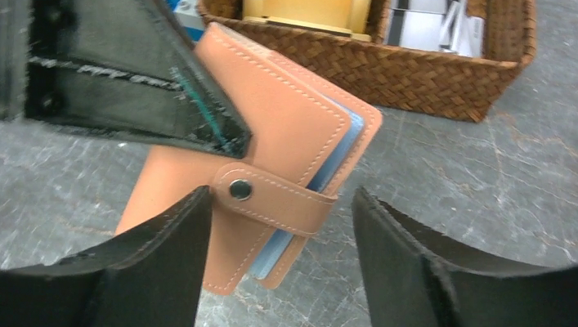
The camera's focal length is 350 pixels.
> At what distance from the camera does the card holder near [284, 114] appear? I need it in inches. Format: JSON
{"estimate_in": 5.6}
> camera to the spot at pixel [306, 25] distance pls
I need it in inches. Format: JSON
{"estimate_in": 13.4}
> Please tell me the depth of the spot at pixel [361, 172] as seen from the camera. I need it in inches. Format: JSON
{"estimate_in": 11.9}
> Range to the spot at pixel [221, 261]? I need it in inches. Format: JSON
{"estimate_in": 6.3}
> So which is further, the spot at pixel [262, 232] or the spot at pixel [489, 27]? Format: JSON
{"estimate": "spot at pixel [489, 27]"}
> Give me the direct distance from the spot at pixel [221, 261] to the card holder near [284, 114]. I need it in inches. Format: JSON
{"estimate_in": 2.8}
> How far is the spot at pixel [410, 102] from me, looking through this camera? I need it in inches. Format: JSON
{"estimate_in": 12.2}
